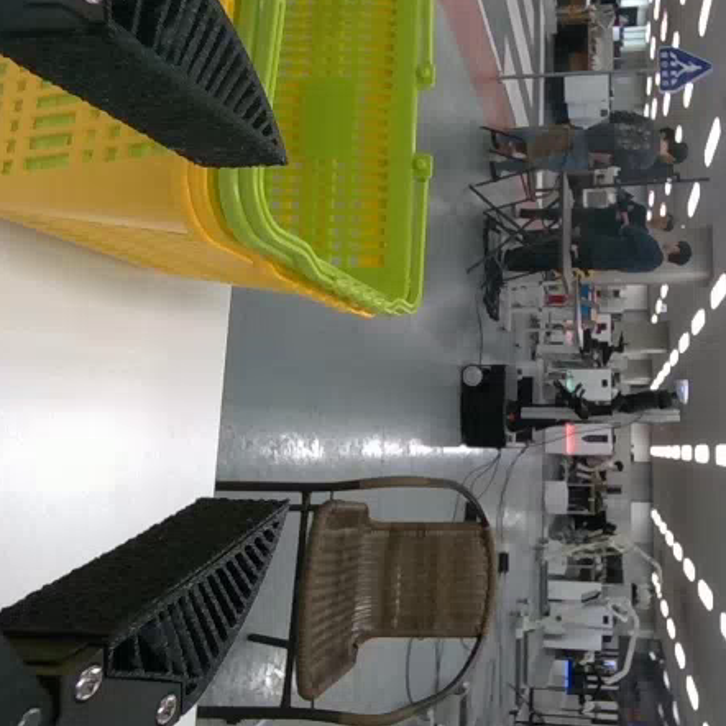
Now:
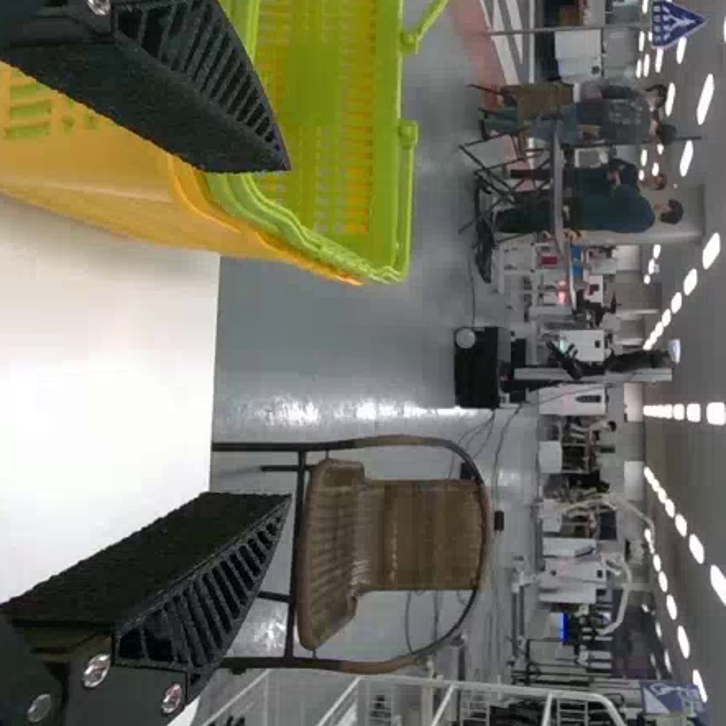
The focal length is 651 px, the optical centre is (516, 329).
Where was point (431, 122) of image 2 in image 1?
[443, 163]
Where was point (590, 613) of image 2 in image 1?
[596, 661]
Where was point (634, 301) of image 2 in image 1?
[642, 340]
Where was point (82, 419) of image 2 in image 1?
[82, 460]
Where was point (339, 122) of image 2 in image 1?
[354, 159]
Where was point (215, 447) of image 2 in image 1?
[220, 485]
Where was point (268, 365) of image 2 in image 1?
[274, 401]
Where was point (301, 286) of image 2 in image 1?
[309, 322]
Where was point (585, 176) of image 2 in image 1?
[594, 216]
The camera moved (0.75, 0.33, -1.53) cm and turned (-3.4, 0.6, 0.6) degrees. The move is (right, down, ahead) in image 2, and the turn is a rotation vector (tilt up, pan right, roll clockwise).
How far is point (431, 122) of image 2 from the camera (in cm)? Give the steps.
Same point in image 1: (443, 163)
Lens distortion: small
Without the rotation = (443, 163) rotated by (3.4, -0.6, -0.6) degrees = (433, 122)
Disparity in x = 433 - 431 = 2 px, too small to triangulate
Depth by eye: about 412.2 cm
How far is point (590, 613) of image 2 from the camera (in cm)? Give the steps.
Same point in image 1: (596, 661)
Lens distortion: small
Without the rotation = (596, 661) rotated by (3.4, -0.6, -0.6) degrees = (590, 613)
Disparity in x = 590 - 590 = 0 px, too small to triangulate
Depth by eye: about 805.0 cm
